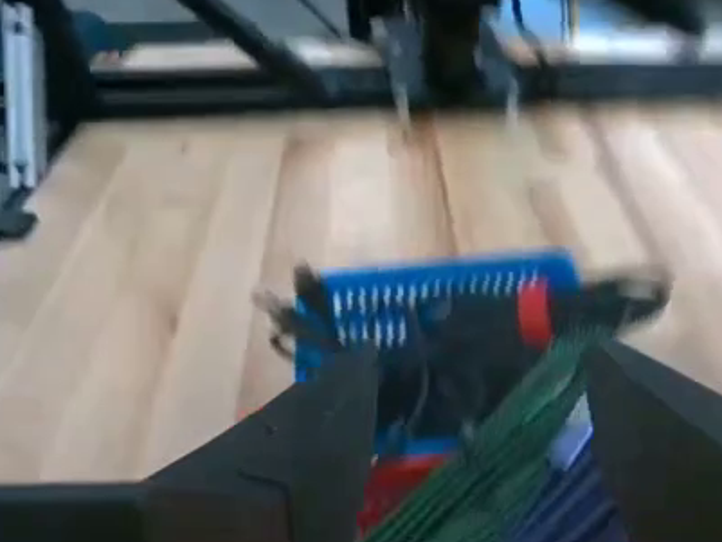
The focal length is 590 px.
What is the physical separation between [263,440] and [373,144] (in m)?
0.478

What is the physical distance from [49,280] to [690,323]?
0.423 metres

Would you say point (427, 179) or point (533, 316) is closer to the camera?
point (533, 316)

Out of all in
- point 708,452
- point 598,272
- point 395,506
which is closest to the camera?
point 708,452

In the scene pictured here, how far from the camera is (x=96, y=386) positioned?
1.148 ft

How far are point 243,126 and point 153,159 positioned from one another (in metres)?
0.086

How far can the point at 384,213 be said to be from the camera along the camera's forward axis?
451 millimetres

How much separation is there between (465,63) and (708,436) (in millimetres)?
538

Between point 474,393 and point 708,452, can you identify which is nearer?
point 708,452

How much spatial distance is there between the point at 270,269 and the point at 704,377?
28.4 cm

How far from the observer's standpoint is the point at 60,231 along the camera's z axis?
0.459 meters

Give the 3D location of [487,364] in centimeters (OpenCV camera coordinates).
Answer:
(6.0, 4.4, 27.3)

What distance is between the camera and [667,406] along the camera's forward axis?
0.239 feet

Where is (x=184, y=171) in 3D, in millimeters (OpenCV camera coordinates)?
(-145, -83, 509)

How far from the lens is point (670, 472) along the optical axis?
7.3 cm

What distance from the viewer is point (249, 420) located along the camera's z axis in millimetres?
73

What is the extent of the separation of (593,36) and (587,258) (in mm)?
400

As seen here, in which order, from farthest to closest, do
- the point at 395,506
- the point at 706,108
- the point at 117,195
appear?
the point at 706,108
the point at 117,195
the point at 395,506

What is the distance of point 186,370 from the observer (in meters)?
0.353

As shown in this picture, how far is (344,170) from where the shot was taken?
1.637 feet

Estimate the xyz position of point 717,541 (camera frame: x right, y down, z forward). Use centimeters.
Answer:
(4.1, 3.1, 6.3)

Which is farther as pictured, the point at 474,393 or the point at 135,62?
the point at 135,62

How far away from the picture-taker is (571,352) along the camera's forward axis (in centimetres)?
22.6
